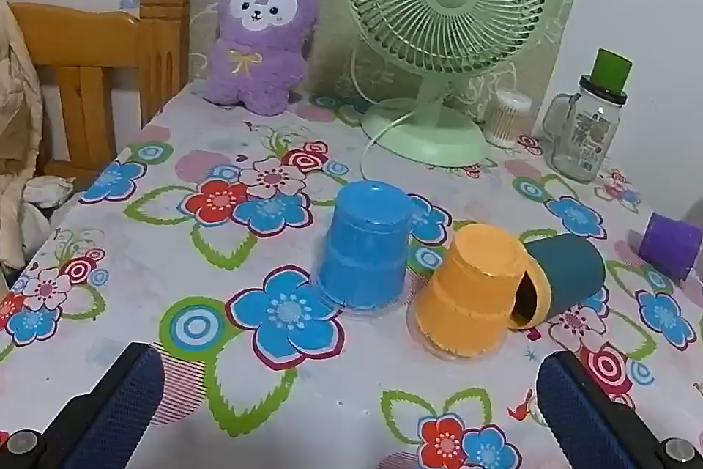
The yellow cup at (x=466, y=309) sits 28.0 cm from the camera.
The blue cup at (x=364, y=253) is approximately 5.8 cm in width.
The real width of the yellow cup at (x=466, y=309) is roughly 9.0 cm.
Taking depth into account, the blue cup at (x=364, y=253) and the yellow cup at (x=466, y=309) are 7.7 cm apart.
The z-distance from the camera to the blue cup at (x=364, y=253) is 30.0 cm.
